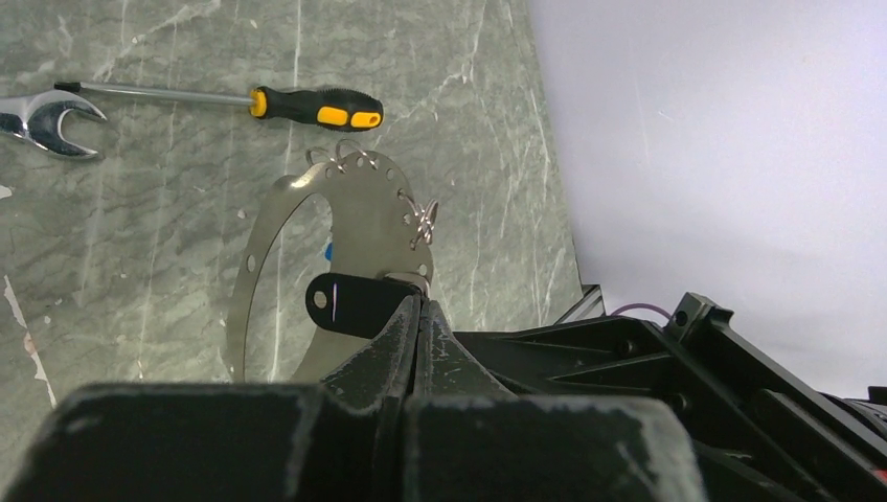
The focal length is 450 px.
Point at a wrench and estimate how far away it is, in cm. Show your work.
Pixel: (31, 114)
Edges: (43, 149), (57, 90)
Size in pixels = √((57 − 43)² + (149 − 90)²) = 61 px
Real size ≈ 3.0 cm
Depth = focal length × real size / size in pixels = 450 × 3.0 / 61 = 22.1 cm
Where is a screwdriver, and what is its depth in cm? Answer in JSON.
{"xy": [343, 110], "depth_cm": 32.3}
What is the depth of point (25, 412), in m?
0.203
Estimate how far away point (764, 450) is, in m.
0.124
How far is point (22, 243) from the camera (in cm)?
20.6
